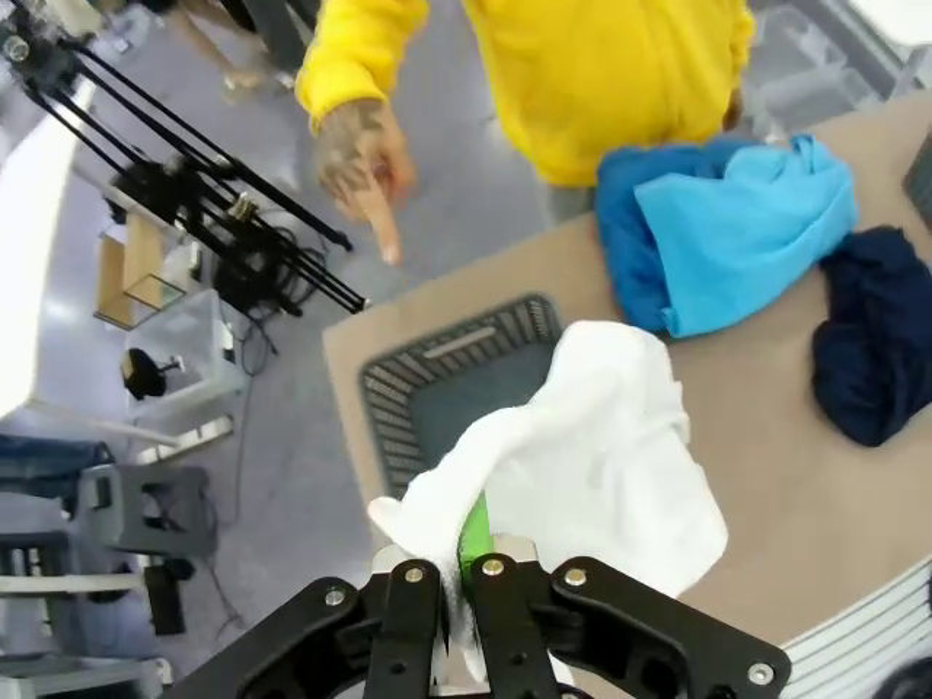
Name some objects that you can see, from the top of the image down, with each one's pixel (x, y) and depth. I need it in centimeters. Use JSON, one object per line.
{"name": "clear plastic bin", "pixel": [787, 44], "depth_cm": 155.6}
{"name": "clear plastic bin", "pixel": [826, 95], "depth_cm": 144.2}
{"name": "blue cloth", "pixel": [696, 241], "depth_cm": 53.6}
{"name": "navy blue cloth", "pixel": [632, 259], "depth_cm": 58.8}
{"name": "clear plastic bin", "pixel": [191, 332], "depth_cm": 195.5}
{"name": "navy blue cloth", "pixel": [873, 354], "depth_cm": 47.5}
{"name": "gray plastic basket", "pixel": [420, 398], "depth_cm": 65.6}
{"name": "gray plastic stool", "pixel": [160, 510], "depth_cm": 179.5}

